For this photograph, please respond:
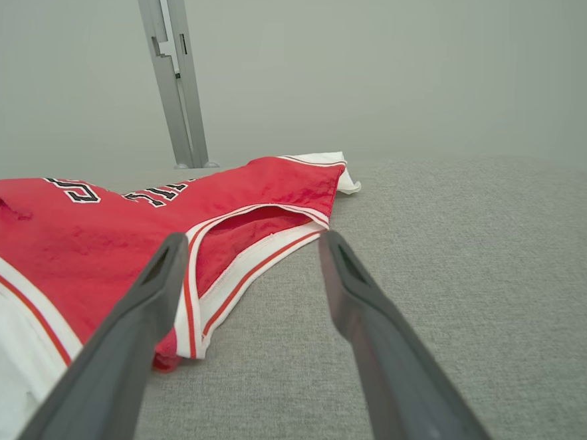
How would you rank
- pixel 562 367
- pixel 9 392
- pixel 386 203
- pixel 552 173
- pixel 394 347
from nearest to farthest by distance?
pixel 394 347
pixel 9 392
pixel 562 367
pixel 386 203
pixel 552 173

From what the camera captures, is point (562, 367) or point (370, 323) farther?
point (562, 367)

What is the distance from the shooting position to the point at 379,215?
0.319m

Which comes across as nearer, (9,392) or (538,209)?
(9,392)

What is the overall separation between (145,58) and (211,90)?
0.139 meters

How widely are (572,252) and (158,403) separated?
320 millimetres

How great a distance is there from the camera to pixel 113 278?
202 millimetres

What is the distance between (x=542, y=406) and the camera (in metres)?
0.186

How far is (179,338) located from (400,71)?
25.19 inches

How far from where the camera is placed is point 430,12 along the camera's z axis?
0.595m

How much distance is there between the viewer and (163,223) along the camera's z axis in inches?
9.59

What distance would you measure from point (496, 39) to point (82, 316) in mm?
767

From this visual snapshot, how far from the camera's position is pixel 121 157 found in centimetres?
69.4

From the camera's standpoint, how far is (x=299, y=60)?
0.620m

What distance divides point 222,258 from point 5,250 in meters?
0.151

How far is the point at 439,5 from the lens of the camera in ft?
1.940

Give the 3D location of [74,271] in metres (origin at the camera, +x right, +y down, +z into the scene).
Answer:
(-0.146, 0.035, 0.199)

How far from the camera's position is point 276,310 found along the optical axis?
22.2 centimetres

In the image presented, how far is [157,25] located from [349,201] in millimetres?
507

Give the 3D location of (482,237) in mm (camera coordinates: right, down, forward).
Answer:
(153, 14, 295)

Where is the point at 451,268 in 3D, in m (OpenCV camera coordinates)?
(0.115, 0.036, 0.263)

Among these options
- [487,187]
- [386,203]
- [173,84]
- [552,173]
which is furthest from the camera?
[173,84]
